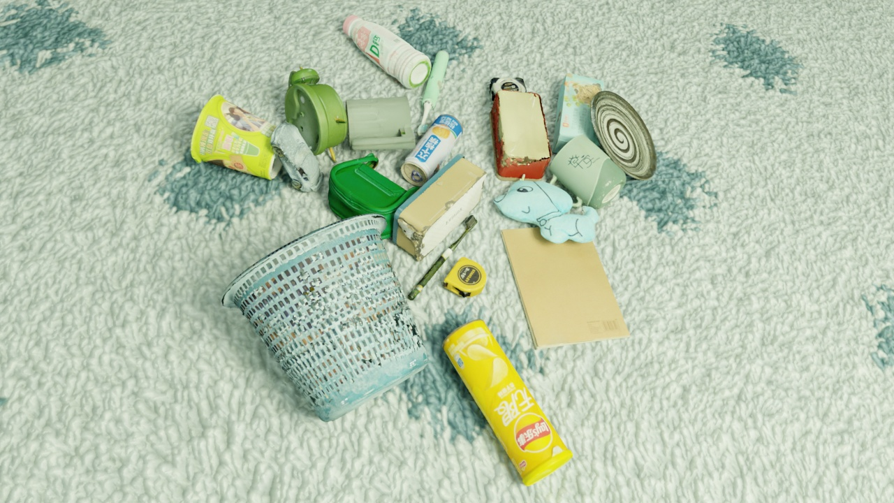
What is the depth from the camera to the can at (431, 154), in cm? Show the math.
Edge pixels: (456, 118), (408, 182)
Real size parallel to the image plane ≈ 13.5 cm
Size in pixels = sqrt((456 - 408)^2 + (182 - 118)^2) = 80 px
Focal length ≈ 640 px
Distance from the camera = focal length * real size / size in pixels = 640 * 13.5 / 80 = 108.0 cm
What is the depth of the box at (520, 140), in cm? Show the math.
Edge pixels: (520, 91), (528, 179)
Real size parallel to the image plane ≈ 15.4 cm
Size in pixels = sqrt((528 - 520)^2 + (179 - 91)^2) = 88 px
Distance from the camera = focal length * real size / size in pixels = 640 * 15.4 / 88 = 112.0 cm
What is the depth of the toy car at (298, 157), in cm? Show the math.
Edge pixels: (279, 125), (315, 190)
Real size parallel to the image plane ≈ 11.5 cm
Size in pixels = sqrt((315 - 279)^2 + (190 - 125)^2) = 74 px
Distance from the camera = focal length * real size / size in pixels = 640 * 11.5 / 74 = 99.5 cm
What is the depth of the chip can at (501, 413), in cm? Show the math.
Edge pixels: (455, 329), (550, 473)
Real size parallel to the image plane ≈ 22.5 cm
Size in pixels = sqrt((550 - 455)^2 + (473 - 329)^2) = 173 px
Distance from the camera = focal length * real size / size in pixels = 640 * 22.5 / 173 = 83.2 cm
